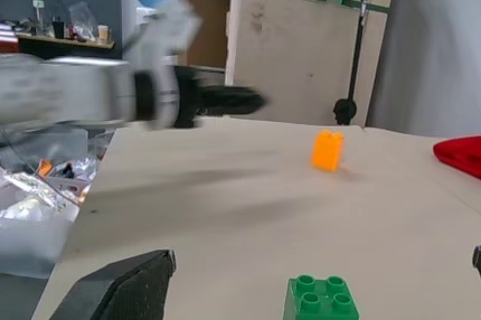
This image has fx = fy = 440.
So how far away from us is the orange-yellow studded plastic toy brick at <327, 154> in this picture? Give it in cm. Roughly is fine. 56
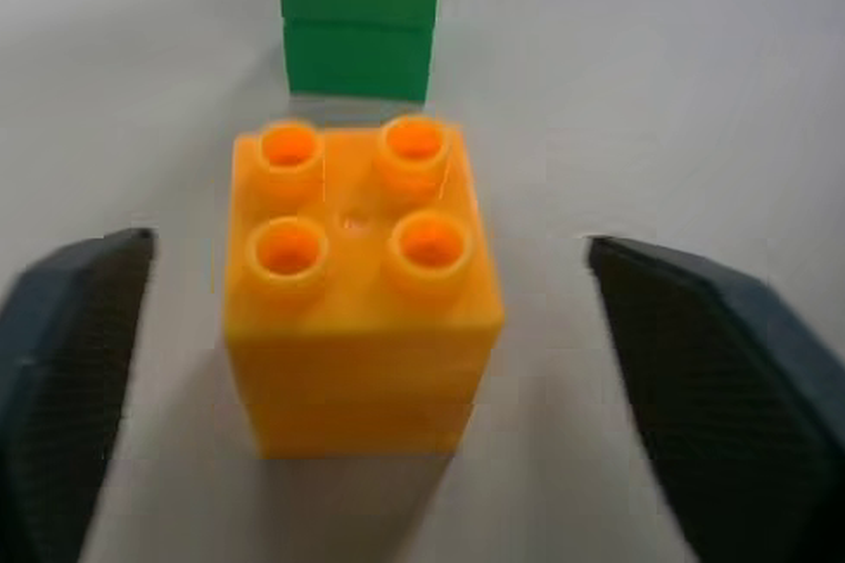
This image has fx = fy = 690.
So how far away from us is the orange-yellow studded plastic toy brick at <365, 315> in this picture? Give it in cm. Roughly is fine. 8
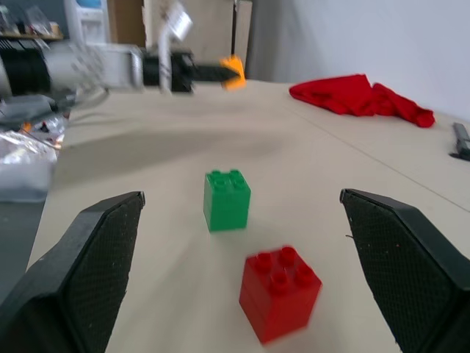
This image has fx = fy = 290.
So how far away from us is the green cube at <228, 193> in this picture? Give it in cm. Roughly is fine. 23
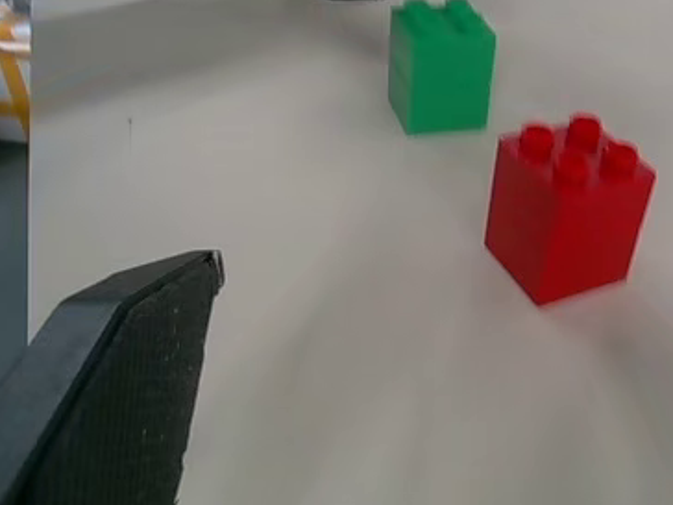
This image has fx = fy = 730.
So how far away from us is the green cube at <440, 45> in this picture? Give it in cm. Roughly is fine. 26
